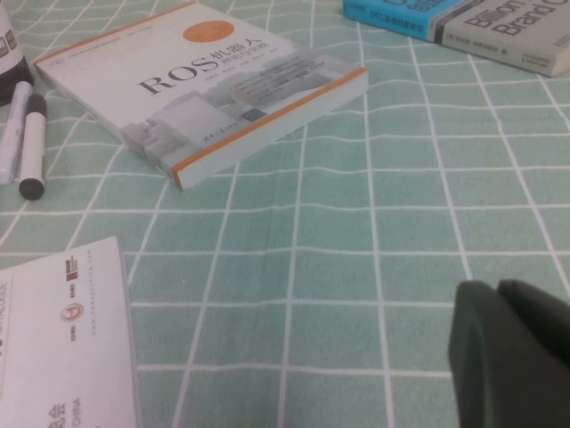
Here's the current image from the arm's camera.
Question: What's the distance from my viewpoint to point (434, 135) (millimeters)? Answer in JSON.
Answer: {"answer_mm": 386}

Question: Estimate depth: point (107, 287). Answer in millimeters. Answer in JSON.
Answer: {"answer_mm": 298}

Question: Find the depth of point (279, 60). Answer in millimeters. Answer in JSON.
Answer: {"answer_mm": 460}

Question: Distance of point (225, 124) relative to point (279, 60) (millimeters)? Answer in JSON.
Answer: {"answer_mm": 105}

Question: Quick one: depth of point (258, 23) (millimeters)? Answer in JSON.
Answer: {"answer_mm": 559}

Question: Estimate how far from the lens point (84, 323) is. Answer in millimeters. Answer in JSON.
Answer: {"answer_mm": 279}

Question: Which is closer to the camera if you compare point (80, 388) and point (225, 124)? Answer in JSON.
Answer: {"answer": "point (80, 388)"}

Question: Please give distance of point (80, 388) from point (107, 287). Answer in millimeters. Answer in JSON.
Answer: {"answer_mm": 63}

